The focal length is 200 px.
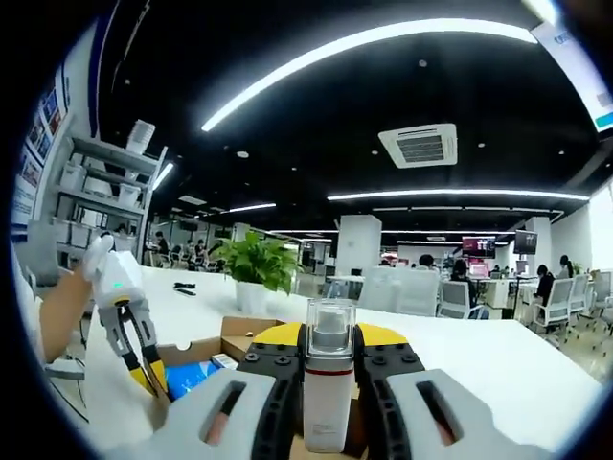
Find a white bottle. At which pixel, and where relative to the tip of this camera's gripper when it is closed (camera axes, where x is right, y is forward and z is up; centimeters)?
(327, 402), offset (-0.9, -4.1, -4.2)

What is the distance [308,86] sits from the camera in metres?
1.769

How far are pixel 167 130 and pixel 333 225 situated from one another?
14.972 feet

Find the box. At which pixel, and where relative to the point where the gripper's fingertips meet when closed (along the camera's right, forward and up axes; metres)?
(240, 335), offset (-0.166, 0.196, -0.137)

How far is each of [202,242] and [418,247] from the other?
611.4cm

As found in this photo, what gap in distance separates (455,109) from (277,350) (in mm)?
2565

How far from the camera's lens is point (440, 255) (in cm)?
460.8

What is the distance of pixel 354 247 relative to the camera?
5.307 meters

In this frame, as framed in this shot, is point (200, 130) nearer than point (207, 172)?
Yes

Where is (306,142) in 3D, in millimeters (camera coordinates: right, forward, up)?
(-239, 2796, 1364)

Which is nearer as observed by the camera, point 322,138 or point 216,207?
point 322,138

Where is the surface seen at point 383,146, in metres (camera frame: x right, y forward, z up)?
(0.859, 2.592, 1.243)

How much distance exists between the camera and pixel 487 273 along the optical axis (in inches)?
96.67

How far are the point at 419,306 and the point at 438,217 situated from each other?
14.952 ft

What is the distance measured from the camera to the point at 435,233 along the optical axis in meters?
4.777

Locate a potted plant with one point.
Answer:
(254,274)

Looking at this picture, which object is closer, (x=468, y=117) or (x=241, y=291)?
(x=241, y=291)

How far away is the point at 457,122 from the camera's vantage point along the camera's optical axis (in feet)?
5.707

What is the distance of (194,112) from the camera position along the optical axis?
2.084m

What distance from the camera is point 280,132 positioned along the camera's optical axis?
102.79 inches
